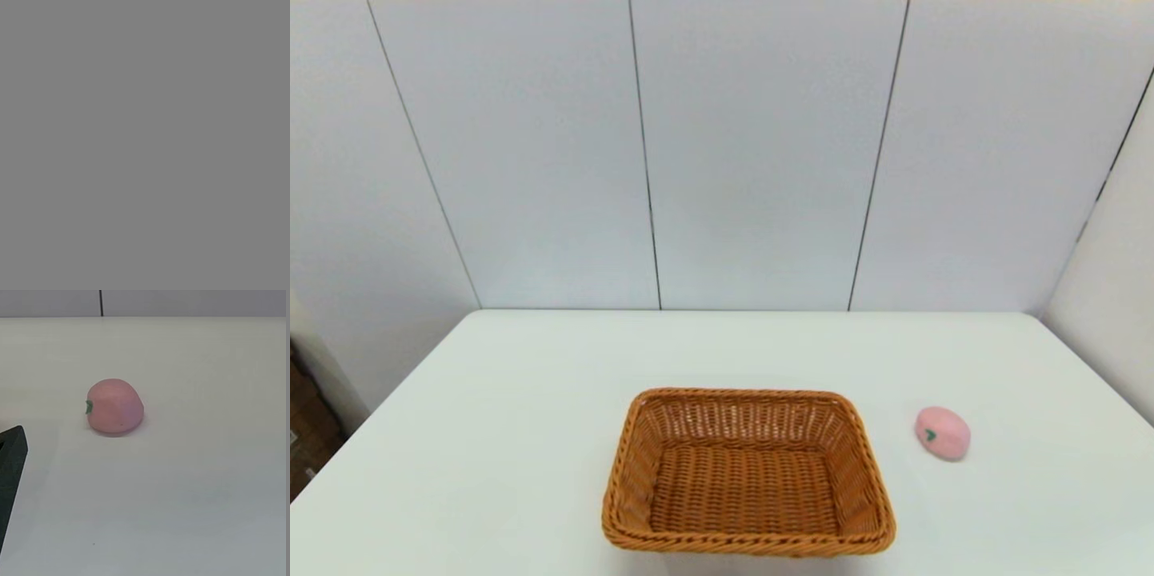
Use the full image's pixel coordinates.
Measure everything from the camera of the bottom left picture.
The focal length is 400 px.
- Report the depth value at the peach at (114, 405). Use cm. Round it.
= 43
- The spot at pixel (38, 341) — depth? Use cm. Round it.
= 61
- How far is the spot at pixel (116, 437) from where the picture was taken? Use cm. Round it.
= 43
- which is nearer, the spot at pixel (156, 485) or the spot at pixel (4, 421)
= spot at pixel (156, 485)
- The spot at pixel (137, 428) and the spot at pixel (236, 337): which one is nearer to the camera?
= spot at pixel (137, 428)
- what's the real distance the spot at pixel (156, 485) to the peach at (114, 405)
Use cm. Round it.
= 10
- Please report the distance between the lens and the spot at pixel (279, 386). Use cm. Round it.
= 53
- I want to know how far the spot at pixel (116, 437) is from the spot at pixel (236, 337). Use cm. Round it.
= 31
